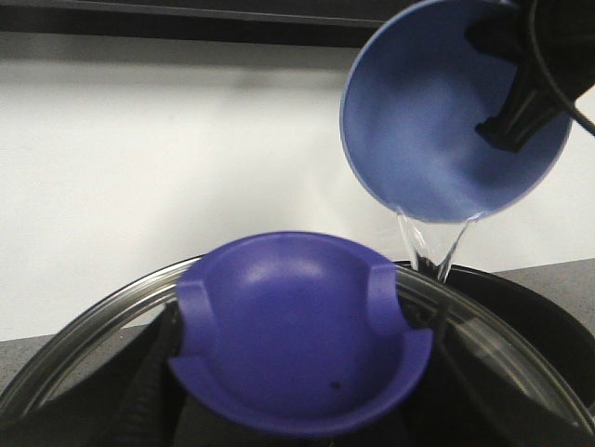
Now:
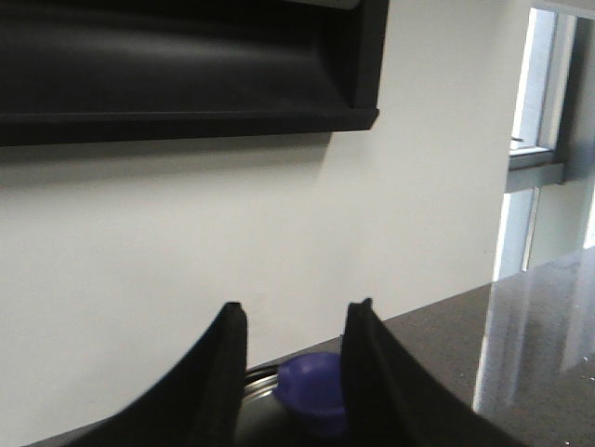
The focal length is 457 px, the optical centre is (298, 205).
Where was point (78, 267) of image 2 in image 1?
[242, 173]
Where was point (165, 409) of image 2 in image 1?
on the gripper
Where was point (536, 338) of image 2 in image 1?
out of view
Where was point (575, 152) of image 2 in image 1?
out of view
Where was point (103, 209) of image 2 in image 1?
[266, 123]
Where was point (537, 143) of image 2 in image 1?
out of view
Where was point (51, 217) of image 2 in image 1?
[225, 124]
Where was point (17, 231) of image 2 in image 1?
[198, 134]
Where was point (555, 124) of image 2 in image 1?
out of view
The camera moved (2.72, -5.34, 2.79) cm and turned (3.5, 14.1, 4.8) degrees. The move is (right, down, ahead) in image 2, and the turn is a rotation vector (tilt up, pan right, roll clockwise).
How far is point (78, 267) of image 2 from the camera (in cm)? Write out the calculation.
Match in image 1: (242, 173)
Lens distortion: small
With the camera's turn undone = (242, 173) rotated by (-3.5, -14.1, -4.8) degrees = (121, 210)
Disparity in y = 210 - 267 = -57 px
Pixels from centre = 210 - 205 = 5 px
Depth = (focal length * move down - pixels from centre * move ahead) / disparity = (457 * (-5.34) - 5 * 2.79) / (-57) = (-2440.38 - 13.95) / (-57) = -2454.33 / (-57) = 43.1 cm
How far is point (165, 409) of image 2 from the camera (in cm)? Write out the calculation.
Match in image 1: it moves with the camera, so can't triangulate
Depth by eye ≈ 6.6 cm
